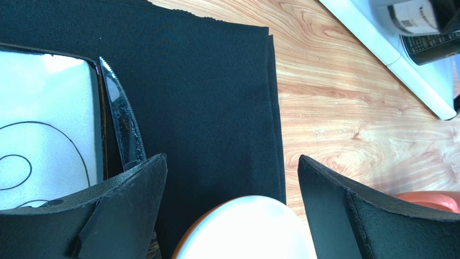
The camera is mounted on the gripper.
Do you need to move left to be aligned with the orange mug? Write 1 for yes and 0 for no. -> 0
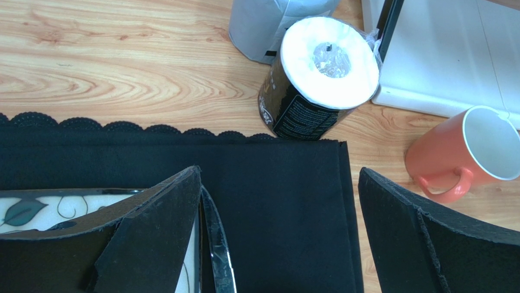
Do you need to move left to be aligned with the orange mug? Write 1 for yes and 0 for no. -> 0
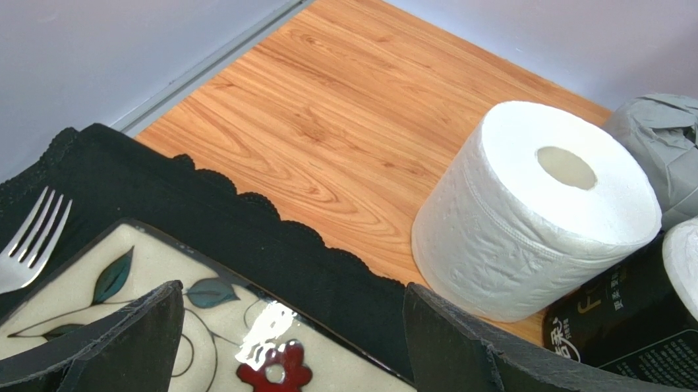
Do you need to move left to be aligned with the fork? Write 1 for yes and 0 for no. -> 1
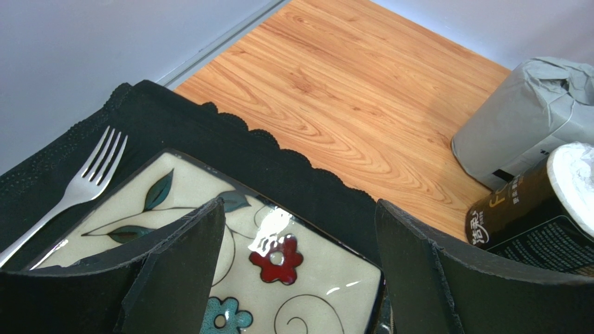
Do you need to move left to be aligned with the black placemat seen at (165,122)? Write 1 for yes and 0 for no. -> 1
